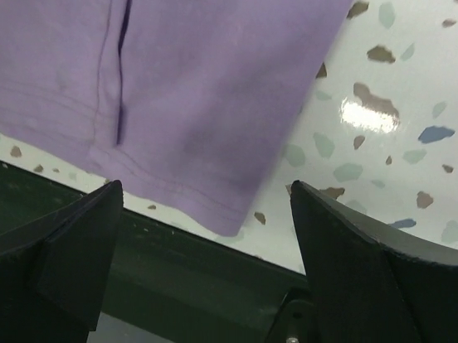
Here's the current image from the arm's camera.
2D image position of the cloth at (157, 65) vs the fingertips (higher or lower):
higher
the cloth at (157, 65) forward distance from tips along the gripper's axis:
75 mm
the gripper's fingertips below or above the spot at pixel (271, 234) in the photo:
above
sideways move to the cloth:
28 mm to the left
